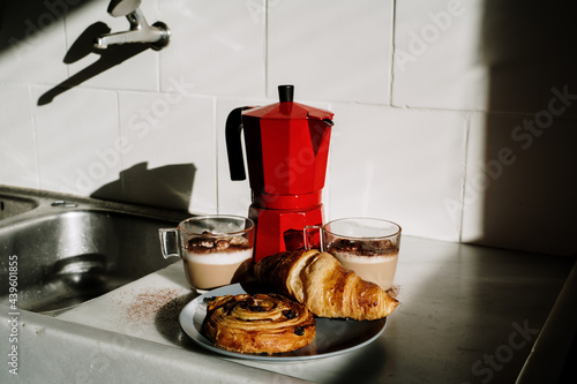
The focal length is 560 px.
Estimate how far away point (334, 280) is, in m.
0.697
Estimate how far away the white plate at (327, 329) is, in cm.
67.3
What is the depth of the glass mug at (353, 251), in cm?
79.2
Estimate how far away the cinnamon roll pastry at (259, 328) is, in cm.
63.8
